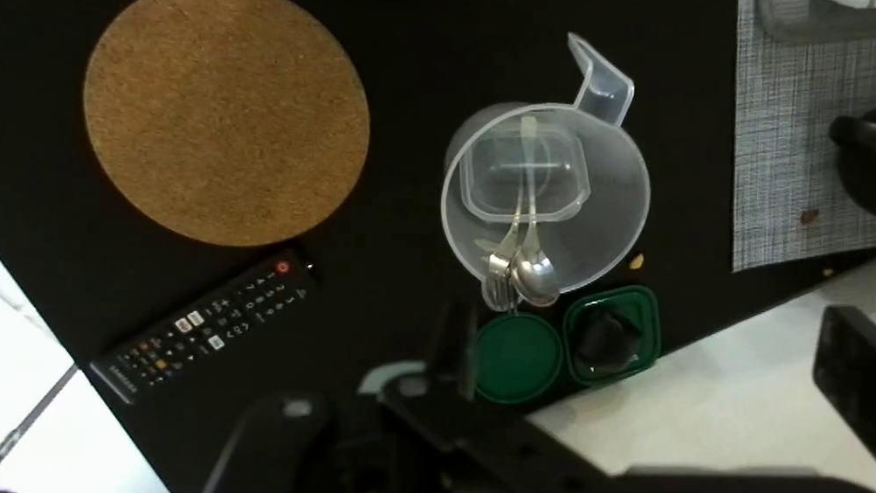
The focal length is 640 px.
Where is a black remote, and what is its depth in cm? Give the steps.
Position in the image: (206, 327)
Opposite edges: (108, 384), (308, 269)
Apparent size = √((308 - 108)² + (384 - 269)²) = 231 px
Physical size ≈ 17.0 cm
Distance = focal length · physical size / apparent size = 640 · 17.0 / 231 = 47.1 cm
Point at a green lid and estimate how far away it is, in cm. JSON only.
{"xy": [520, 351], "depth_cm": 56.6}
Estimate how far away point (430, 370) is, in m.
0.122
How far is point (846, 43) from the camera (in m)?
0.550
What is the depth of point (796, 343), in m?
0.582
